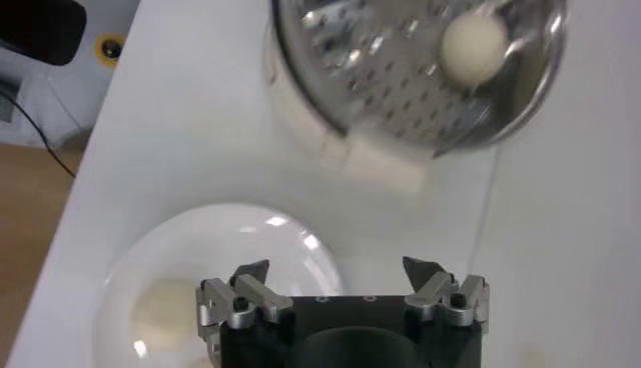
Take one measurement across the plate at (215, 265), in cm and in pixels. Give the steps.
Actual size ≈ 27.8 cm
Edges: (99, 347), (301, 229)
Apparent size = √((301 - 99)² + (347 - 229)²) = 234 px
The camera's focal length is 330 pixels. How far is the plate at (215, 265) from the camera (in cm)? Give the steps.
Distance = focal length × actual size / apparent size = 330 × 27.8 / 234 = 39.2 cm
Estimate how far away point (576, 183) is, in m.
0.541
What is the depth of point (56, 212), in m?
1.062
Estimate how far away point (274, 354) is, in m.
0.132
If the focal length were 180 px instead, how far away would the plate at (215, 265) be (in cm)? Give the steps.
Distance = focal length × actual size / apparent size = 180 × 27.8 / 234 = 21.4 cm
